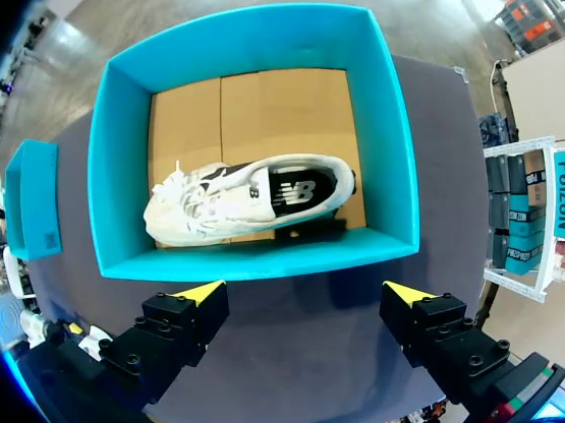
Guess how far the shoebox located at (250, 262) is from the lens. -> 21.4 cm
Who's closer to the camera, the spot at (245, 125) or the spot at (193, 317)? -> the spot at (193, 317)
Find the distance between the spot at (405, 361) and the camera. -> 33.8 cm
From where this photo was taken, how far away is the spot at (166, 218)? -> 24.9 cm
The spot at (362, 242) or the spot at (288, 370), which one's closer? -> the spot at (362, 242)
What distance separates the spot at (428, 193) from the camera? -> 31.4 cm
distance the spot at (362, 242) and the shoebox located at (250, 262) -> 12.6 cm
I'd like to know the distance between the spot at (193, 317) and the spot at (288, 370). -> 38.3 cm
